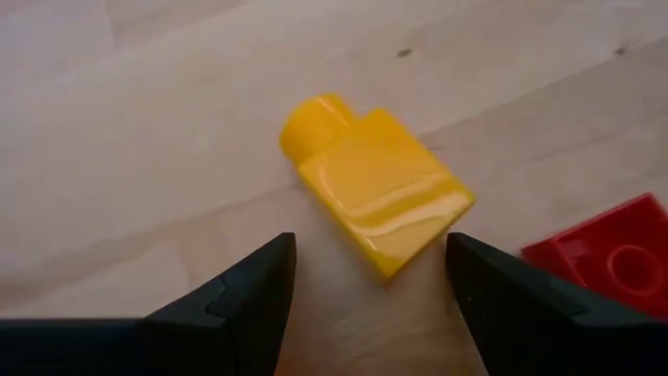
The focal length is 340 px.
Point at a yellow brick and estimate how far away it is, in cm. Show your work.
Pixel: (377, 193)
Edge pixels: (327, 206), (411, 135)
Size in pixels = √((411 − 327)² + (206 − 135)²) = 110 px
Real size ≈ 3.0 cm
Distance from the camera = focal length × real size / size in pixels = 340 × 3.0 / 110 = 9.3 cm
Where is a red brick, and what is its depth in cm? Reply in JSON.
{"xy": [604, 251], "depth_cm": 9.3}
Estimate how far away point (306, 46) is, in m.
0.14
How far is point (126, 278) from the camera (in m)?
0.11
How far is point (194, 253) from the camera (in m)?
0.11
